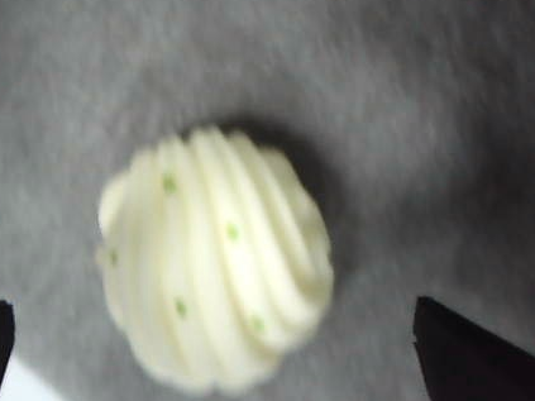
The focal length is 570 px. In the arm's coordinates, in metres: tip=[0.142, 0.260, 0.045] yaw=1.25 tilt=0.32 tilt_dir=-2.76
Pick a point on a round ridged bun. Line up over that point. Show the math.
Round ridged bun: at (216, 261)
Where the gripper would land: (218, 318)
Offset right in the image ≈ 0.001 m
Offset up in the image ≈ 0.014 m
Image right, in the arm's axes = (cos(yaw), sin(yaw)) = (cos(1.25), sin(1.25)) = (0.315, 0.949)
Image up, in the arm's axes = (-sin(yaw), cos(yaw)) = (-0.949, 0.315)
Move = offset right × image right + offset up × image up = 0.001 × (0.315, 0.949) + 0.014 × (-0.949, 0.315) = (-0.013, 0.005) m
Goal = tip + move = (0.142, 0.260) + (-0.013, 0.005) = (0.129, 0.265) m
Distance to move = √((-0.013)² + 0.005²) = 0.014 m
Lined up before the move (within 0.02 m)? 0.014 < 0.02, so yes
